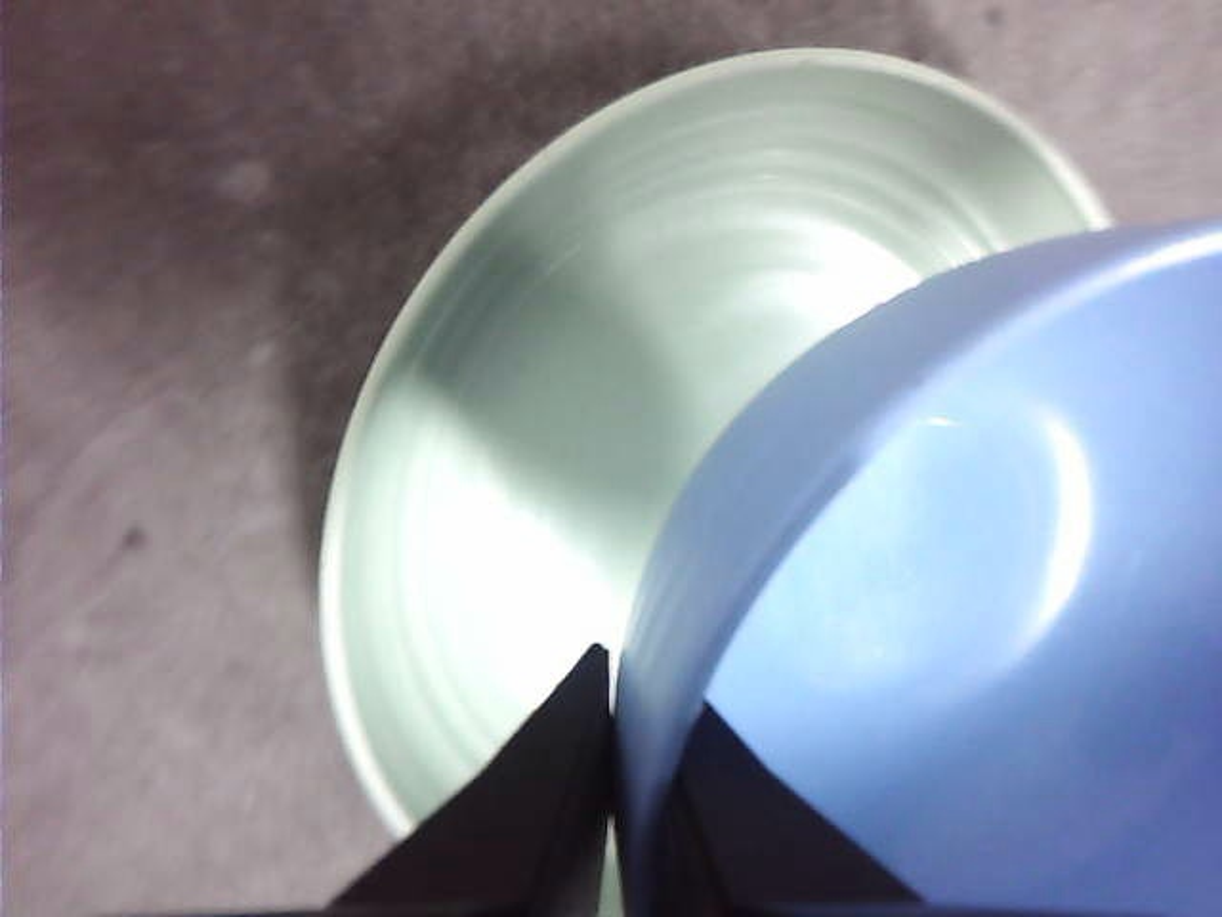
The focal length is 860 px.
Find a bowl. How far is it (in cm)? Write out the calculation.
Position in the image: (732, 211)
Endpoints: (322, 625), (947, 76)
Span in pixels = sqrt((947 - 322)**2 + (625 - 76)**2) = 832 px
Actual span ~ 16.6 cm
Depth = focal length * actual span / span in pixels = 860 * 16.6 / 832 = 17.2 cm
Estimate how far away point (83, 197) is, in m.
0.149
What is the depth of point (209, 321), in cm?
16.1
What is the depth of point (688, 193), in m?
0.178
